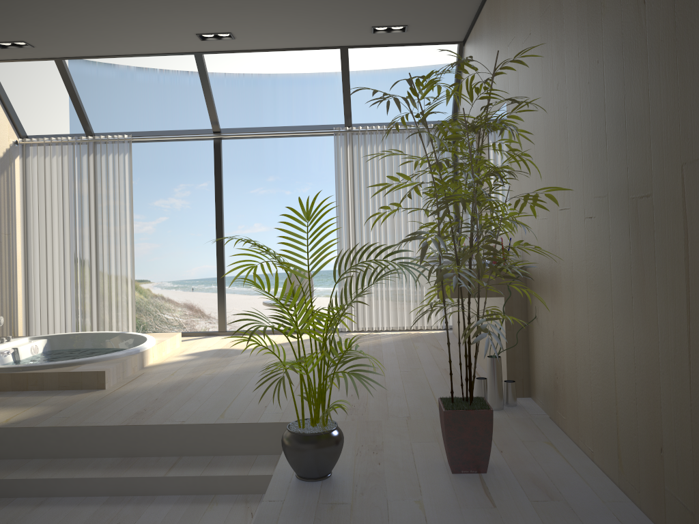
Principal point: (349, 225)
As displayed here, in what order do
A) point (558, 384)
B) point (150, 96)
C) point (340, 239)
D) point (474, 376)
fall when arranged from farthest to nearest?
point (150, 96)
point (340, 239)
point (558, 384)
point (474, 376)

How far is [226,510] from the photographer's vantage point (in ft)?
9.16

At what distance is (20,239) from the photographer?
630 centimetres

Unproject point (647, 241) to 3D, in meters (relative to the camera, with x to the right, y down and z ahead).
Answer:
(0.99, 0.05, 2.01)

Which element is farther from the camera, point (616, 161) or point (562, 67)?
point (562, 67)

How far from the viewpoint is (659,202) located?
75.6 inches

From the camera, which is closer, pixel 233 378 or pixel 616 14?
pixel 616 14

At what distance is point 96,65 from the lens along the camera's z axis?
15.0 metres

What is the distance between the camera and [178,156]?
15961 millimetres

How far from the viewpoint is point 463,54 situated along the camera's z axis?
563cm

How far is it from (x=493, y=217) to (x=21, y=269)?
17.9 feet

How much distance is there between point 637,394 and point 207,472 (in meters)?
2.04

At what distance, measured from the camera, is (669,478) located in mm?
1906

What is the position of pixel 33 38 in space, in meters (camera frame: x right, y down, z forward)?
(-2.70, -1.60, 5.15)

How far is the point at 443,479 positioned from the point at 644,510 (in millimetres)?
724

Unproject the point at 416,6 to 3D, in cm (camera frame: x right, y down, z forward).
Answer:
(52, -170, 468)

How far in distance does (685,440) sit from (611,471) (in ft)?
2.16

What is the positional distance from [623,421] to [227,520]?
1728mm

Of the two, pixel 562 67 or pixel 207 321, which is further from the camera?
pixel 207 321

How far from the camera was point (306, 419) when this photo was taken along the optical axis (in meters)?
2.59

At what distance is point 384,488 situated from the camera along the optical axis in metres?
2.35

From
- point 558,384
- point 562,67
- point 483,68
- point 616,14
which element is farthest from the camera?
point 483,68

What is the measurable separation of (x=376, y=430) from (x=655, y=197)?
1803 millimetres
